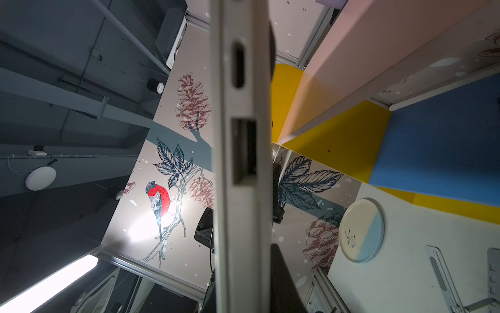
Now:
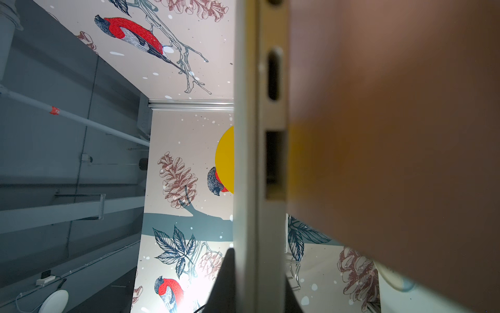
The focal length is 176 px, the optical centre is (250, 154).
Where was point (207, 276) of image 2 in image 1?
[194, 197]
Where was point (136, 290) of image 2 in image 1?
[129, 184]
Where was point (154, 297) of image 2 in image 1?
[143, 195]
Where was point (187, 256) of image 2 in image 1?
[181, 173]
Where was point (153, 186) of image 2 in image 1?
[167, 100]
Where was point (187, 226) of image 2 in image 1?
[189, 148]
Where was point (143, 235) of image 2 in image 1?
[147, 141]
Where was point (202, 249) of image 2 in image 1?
[197, 173]
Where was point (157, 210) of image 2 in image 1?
[166, 124]
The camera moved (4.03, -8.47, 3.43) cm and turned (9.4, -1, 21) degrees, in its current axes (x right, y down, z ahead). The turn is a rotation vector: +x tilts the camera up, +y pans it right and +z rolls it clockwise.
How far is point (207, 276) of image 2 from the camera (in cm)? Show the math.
Match in image 1: (194, 197)
Lens distortion: small, but non-square pixels can throw off triangulation
Depth ~ 71.6 cm
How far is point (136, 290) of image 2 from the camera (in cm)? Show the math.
Match in image 1: (129, 184)
Lens distortion: small, but non-square pixels can throw off triangulation
Depth ~ 71.9 cm
